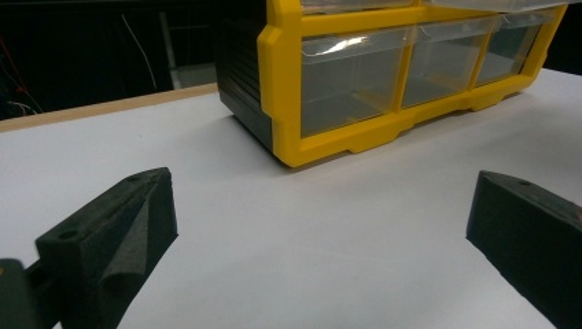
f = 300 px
Input: When you look at this photo, can you tell me which of the two, point (36, 129) or point (419, 278), is positioned farther away from the camera that took it?
A) point (36, 129)
B) point (419, 278)
Output: A
Input: When you look at this photo, can you tell me which of the two, point (460, 159) or point (254, 221), is positioned farther away from the camera that took it?
A) point (254, 221)
B) point (460, 159)
Output: B
Input: When you look at this photo, can you tell me which of the two, point (272, 206) or point (548, 163), is positioned farther away from the camera that took it?
A) point (548, 163)
B) point (272, 206)
Output: A
Input: Estimate the distance that separates point (419, 278) and point (254, 221).
A) 11.2 centimeters
B) 7.4 centimeters
Output: A
Input: the depth at point (137, 29)?
A) 122.9 centimeters
B) 204.9 centimeters
Output: A
